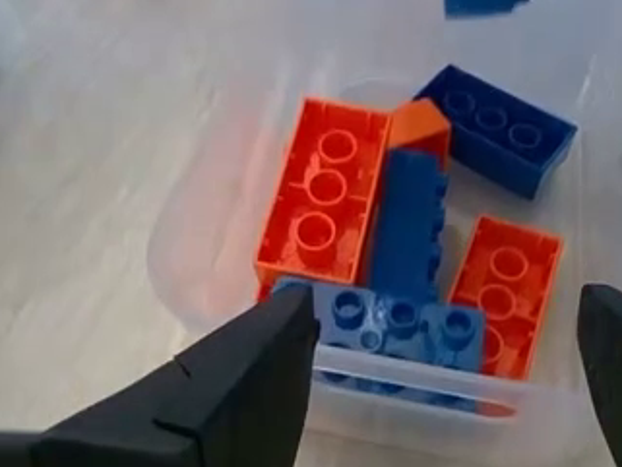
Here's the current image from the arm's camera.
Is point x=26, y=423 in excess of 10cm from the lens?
Yes
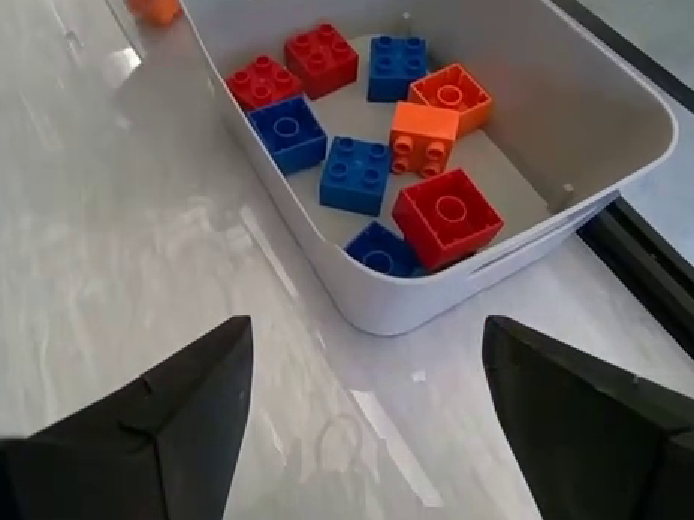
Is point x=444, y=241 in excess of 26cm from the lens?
No
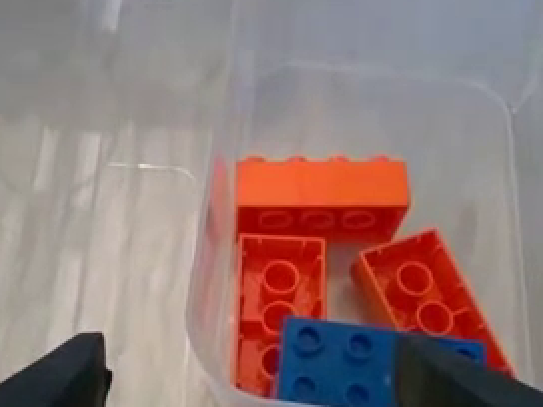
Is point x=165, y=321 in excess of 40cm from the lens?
No
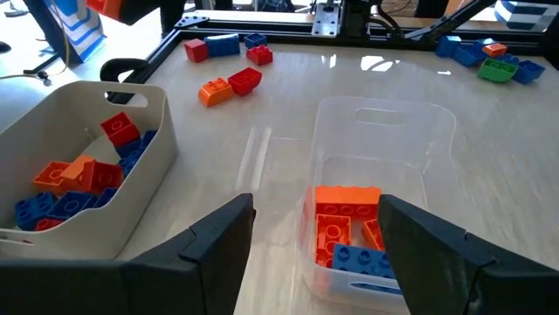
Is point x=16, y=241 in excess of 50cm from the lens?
No
